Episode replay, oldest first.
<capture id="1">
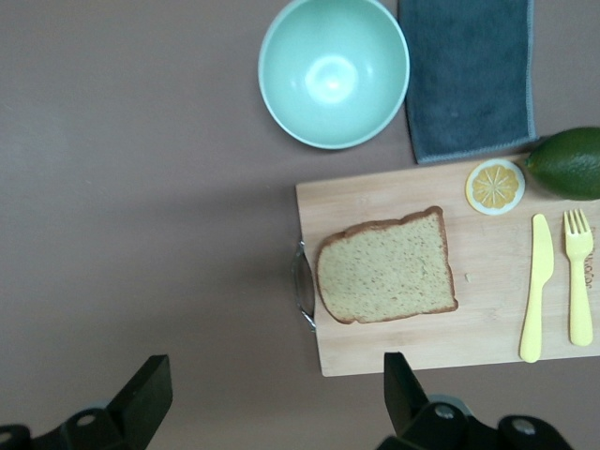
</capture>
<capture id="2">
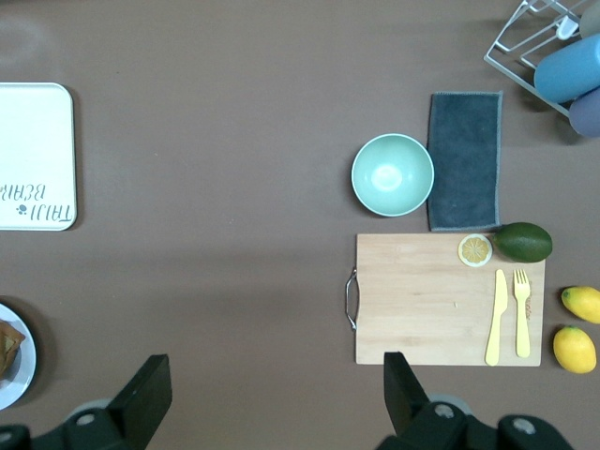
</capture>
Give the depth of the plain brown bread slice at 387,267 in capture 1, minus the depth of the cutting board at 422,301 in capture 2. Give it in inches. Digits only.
-10.0
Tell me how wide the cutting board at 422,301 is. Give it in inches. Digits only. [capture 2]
12.8
